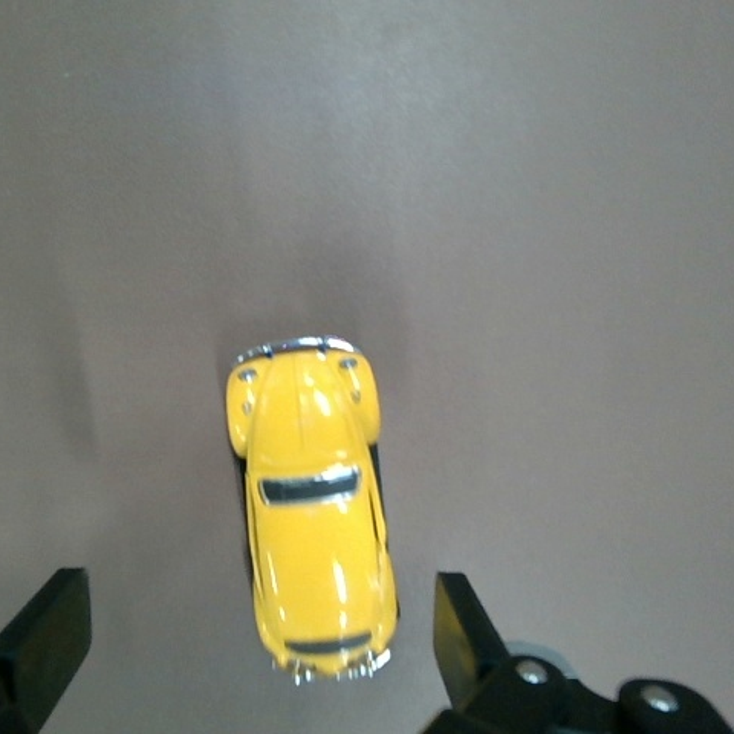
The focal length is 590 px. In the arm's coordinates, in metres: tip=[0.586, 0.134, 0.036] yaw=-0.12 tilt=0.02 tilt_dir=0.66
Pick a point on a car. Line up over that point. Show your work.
Car: at (300, 396)
Going straight down, the gripper lands at: (268, 574)
Error right in the picture ≈ 0.010 m
Error up in the picture ≈ 0.051 m
Picture right, in the arm's axes = (cos(yaw), sin(yaw)) = (cos(-0.12), sin(-0.12)) = (0.993, -0.120)
Picture up, in the arm's axes = (-sin(yaw), cos(yaw)) = (0.120, 0.993)
Move = error right × picture right + error up × picture up = 0.010 × (0.993, -0.120) + 0.051 × (0.120, 0.993) = (0.016, 0.049) m
Target = tip + move = (0.586, 0.134) + (0.016, 0.049) = (0.602, 0.183) m
Distance to move = √(0.016² + 0.049²) = 0.052 m
Lined up before moving (within 0.02 m)? 0.052 ≥ 0.02, so no
